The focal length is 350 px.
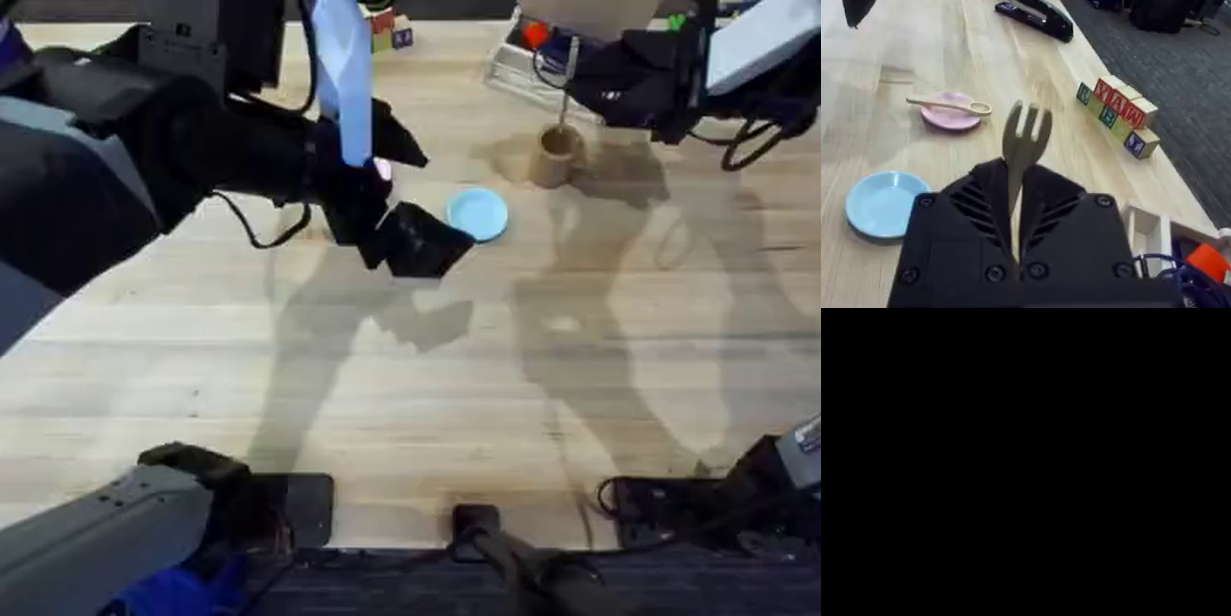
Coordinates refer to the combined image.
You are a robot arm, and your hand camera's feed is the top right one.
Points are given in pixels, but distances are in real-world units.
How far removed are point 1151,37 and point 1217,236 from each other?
3.430 m

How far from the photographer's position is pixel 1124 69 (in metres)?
2.706

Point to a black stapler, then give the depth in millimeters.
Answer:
(1036,11), 733 millimeters

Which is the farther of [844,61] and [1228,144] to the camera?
[1228,144]

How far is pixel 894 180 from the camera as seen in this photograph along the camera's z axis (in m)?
0.350

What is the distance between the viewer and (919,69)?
52.9 centimetres

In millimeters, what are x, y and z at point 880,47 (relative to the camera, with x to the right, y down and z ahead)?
(-235, -172, 549)

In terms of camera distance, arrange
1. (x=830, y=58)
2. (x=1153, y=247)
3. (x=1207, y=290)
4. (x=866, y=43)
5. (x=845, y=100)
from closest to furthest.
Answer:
(x=1207, y=290)
(x=1153, y=247)
(x=845, y=100)
(x=830, y=58)
(x=866, y=43)

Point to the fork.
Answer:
(1024,149)

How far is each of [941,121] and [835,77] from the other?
0.168 metres

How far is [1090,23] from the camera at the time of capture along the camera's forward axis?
3.313 metres

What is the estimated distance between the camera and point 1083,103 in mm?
564

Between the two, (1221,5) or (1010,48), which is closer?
(1010,48)

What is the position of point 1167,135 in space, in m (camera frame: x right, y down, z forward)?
(0.856, -0.112, 2.137)

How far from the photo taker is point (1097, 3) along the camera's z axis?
3727 millimetres

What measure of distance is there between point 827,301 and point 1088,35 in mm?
3123

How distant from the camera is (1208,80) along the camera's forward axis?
292.5cm

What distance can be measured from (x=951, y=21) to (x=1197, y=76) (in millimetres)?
2775

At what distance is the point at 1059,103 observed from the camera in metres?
0.553
